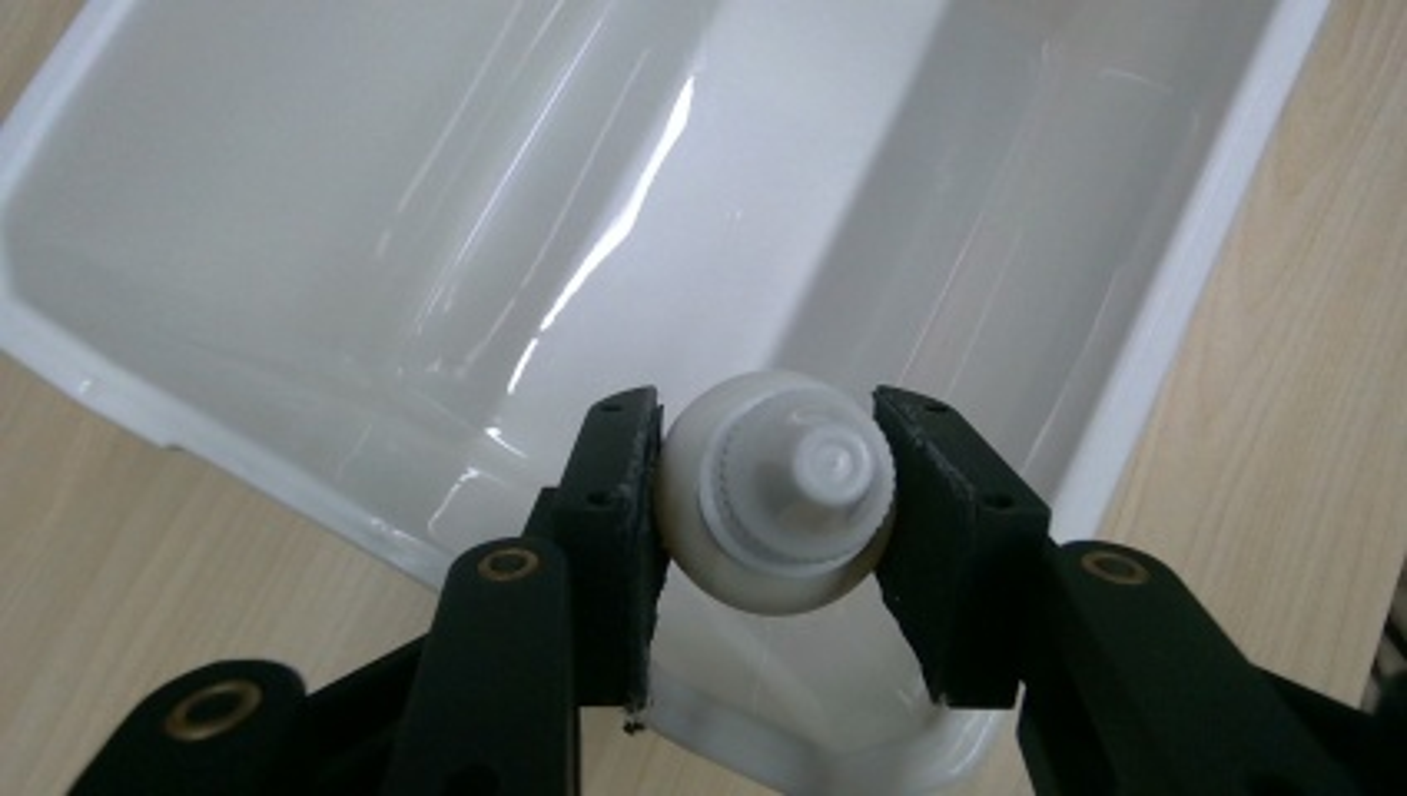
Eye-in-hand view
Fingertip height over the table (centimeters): 12.1
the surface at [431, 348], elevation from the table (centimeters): 0.0
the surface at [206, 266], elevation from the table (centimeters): 8.3
